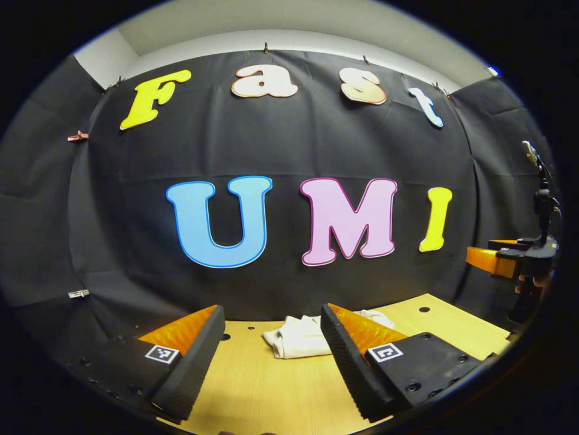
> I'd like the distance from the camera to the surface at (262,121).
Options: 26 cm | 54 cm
54 cm
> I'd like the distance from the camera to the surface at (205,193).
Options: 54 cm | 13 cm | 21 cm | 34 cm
54 cm
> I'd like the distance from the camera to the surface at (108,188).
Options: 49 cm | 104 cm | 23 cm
49 cm
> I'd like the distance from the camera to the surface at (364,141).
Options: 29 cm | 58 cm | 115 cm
58 cm
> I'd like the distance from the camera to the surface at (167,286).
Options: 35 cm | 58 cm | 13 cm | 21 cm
58 cm
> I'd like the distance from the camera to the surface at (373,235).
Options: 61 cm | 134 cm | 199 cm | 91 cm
61 cm
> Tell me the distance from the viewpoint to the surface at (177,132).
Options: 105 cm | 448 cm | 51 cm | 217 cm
51 cm
